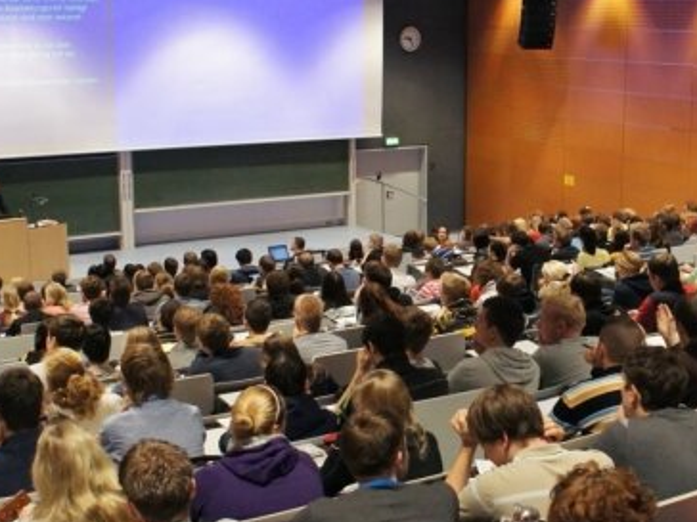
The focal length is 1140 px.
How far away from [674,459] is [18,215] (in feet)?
40.8

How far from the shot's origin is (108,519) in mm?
3675

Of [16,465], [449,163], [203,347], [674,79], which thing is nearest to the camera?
[16,465]

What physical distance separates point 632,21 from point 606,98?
1.15 metres

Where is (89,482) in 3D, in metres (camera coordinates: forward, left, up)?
(3.66, 0.81, -0.70)

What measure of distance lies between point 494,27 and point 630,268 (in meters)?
10.3

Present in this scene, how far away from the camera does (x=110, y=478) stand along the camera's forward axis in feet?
12.2

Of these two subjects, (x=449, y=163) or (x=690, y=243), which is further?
(x=449, y=163)

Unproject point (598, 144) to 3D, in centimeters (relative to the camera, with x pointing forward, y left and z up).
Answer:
(1576, -350, 164)

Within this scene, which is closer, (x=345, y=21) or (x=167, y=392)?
(x=167, y=392)

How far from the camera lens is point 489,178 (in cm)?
1788

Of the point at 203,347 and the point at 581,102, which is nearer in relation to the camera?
the point at 203,347

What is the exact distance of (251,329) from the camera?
6.91 metres

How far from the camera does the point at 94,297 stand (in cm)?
939

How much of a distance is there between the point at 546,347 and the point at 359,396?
1739 millimetres

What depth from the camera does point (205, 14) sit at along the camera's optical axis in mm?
15647

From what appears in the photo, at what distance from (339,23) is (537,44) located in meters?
3.21

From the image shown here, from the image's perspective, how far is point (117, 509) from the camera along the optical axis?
12.2 ft

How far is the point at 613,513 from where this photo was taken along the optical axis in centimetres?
260

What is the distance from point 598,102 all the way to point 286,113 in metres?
4.43

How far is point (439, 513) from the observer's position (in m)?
3.24

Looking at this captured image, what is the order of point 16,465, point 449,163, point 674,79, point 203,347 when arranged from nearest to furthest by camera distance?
point 16,465
point 203,347
point 674,79
point 449,163

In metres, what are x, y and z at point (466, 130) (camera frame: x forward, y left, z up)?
(18.22, -1.89, 2.09)
